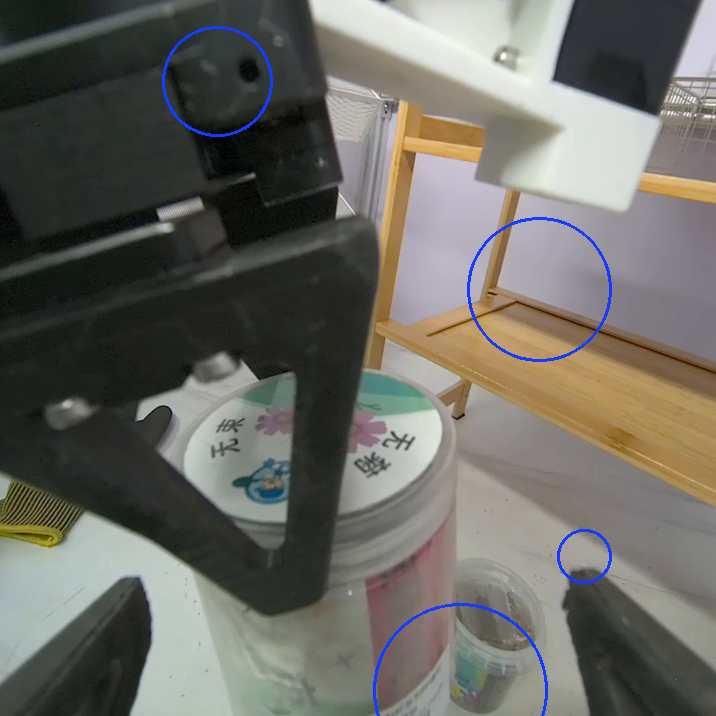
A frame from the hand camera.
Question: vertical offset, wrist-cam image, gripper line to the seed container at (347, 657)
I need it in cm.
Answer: down by 2.5 cm

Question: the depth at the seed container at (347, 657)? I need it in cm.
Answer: 10.9 cm

